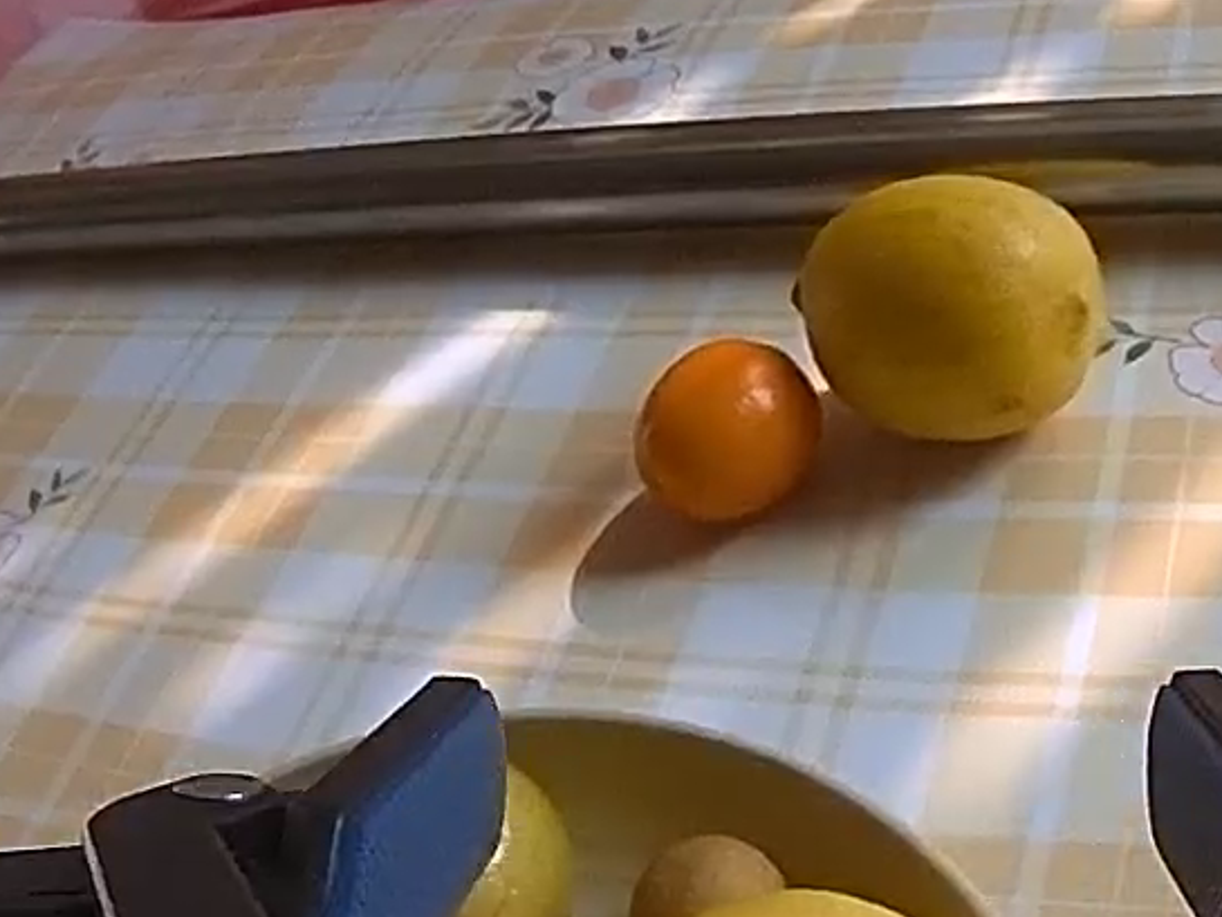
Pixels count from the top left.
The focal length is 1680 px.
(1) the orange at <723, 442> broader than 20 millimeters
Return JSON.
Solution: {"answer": true}
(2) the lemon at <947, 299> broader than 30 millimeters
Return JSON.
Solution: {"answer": true}
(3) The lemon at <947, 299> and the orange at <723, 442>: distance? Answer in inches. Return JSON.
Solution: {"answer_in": 2.1}
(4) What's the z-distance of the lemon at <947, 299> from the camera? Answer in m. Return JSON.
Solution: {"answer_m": 0.329}
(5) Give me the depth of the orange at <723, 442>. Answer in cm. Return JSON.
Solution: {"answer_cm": 33.9}
